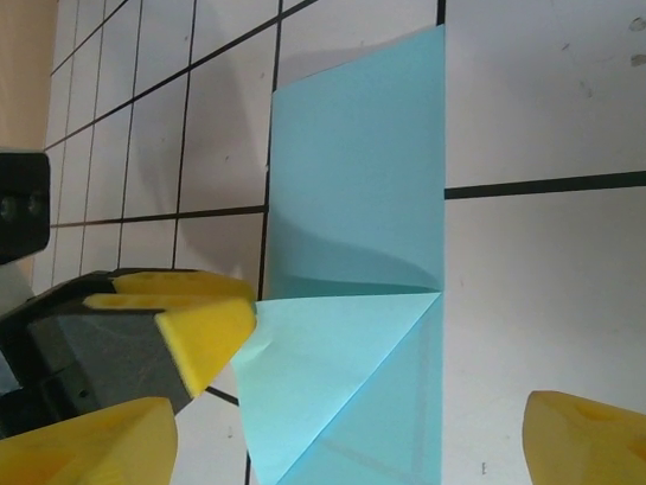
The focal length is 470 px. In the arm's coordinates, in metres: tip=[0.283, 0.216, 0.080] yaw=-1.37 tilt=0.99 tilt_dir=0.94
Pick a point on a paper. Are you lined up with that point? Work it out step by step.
Paper: at (359, 183)
Where the gripper would land, going straight down: (510, 390)
Offset right in the picture ≈ -0.054 m
Offset up in the picture ≈ 0.078 m
Picture right, in the arm's axes = (cos(yaw), sin(yaw)) = (cos(-1.37), sin(-1.37)) = (0.199, -0.980)
Picture up, in the arm's axes = (-sin(yaw), cos(yaw)) = (0.980, 0.199)
Move = offset right × picture right + offset up × picture up = -0.054 × (0.199, -0.980) + 0.078 × (0.980, 0.199) = (0.066, 0.068) m
Target = tip + move = (0.283, 0.216) + (0.066, 0.068) = (0.349, 0.284) m
Length of the move = √(0.066² + 0.068²) = 0.095 m
Lined up (within 0.02 m)? 0.095 ≥ 0.02, so no
